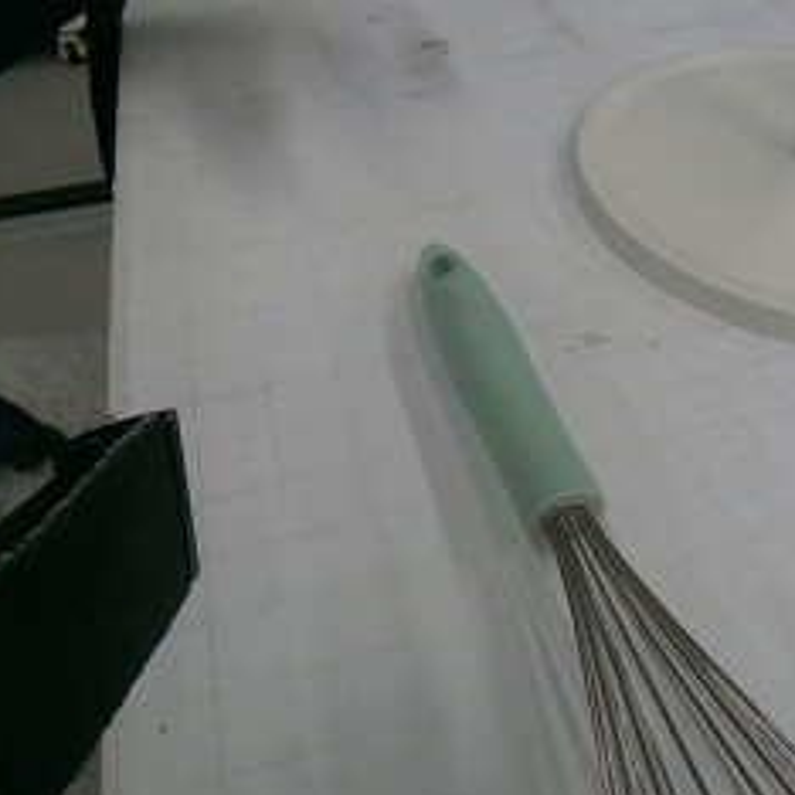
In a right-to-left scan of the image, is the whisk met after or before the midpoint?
before

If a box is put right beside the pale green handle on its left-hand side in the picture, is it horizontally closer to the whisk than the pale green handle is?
no

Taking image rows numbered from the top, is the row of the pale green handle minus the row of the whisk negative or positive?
negative

